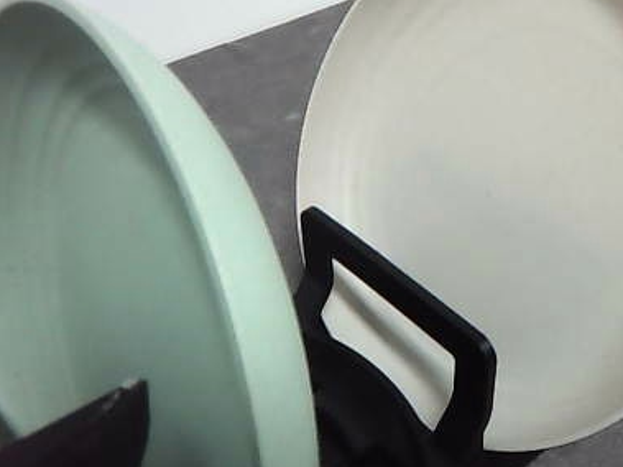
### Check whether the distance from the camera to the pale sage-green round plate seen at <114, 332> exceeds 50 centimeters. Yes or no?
No.

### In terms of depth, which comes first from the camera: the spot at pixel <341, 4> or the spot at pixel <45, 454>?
spot at pixel <45, 454>

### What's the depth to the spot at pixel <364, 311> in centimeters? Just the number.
34.1

